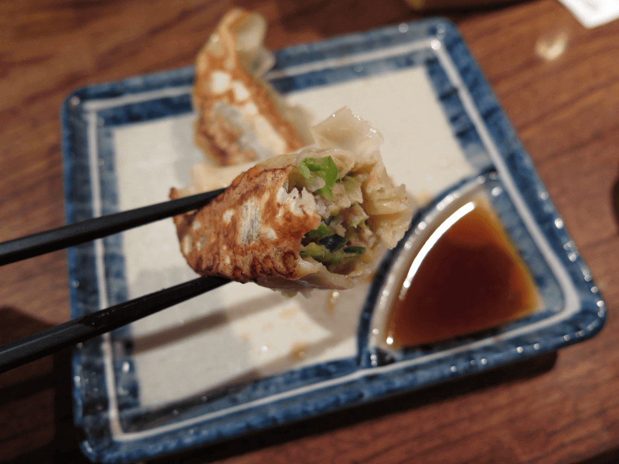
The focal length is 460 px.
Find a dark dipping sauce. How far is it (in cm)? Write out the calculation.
Location: (464, 284)
Edge pixels: (389, 343), (512, 246)
Apparent size = sqrt((512 - 389)**2 + (343 - 246)**2) = 157 px
True size ~ 5.3 cm
Depth = focal length * true size / apparent size = 460 * 5.3 / 157 = 15.5 cm
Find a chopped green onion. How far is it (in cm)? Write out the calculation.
Location: (321, 172)
Edge pixels: (307, 158), (332, 197)
Apparent size = sqrt((332 - 307)**2 + (197 - 158)**2) = 46 px
True size ~ 1.0 cm
Depth = focal length * true size / apparent size = 460 * 1.0 / 46 = 10.0 cm
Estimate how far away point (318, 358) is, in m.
0.14
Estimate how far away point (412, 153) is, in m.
0.17
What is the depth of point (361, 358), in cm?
14.4
